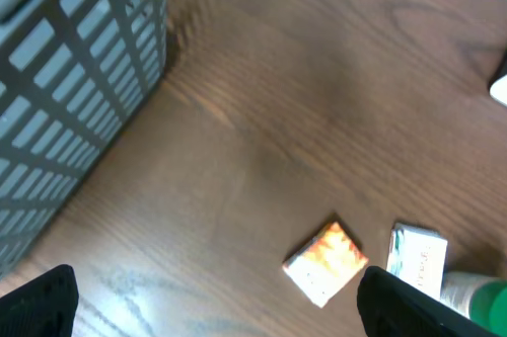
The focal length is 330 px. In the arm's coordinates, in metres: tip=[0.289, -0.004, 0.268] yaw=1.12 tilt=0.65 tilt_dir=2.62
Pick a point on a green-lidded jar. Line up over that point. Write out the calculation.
Green-lidded jar: pixel (495, 301)
Spot straight below the gripper: (200, 245)
Error right in the image ≈ 0.264 m
Error up in the image ≈ -0.043 m
Image right, in the arm's axes = (cos(yaw), sin(yaw)) = (cos(1.12), sin(1.12)) = (0.436, 0.900)
Image up, in the arm's axes = (-sin(yaw), cos(yaw)) = (-0.900, 0.436)
Move = error right · image right + error up · image up = 0.264 · (0.436, 0.900) + (-0.043) · (-0.900, 0.436) = (0.154, 0.219) m
New position = tip + move = (0.289, -0.004) + (0.154, 0.219) = (0.443, 0.215) m
Length of the move = √(0.154² + 0.219²) = 0.268 m
Already lined up (within 0.02 m)? 0.268 ≥ 0.02, so no
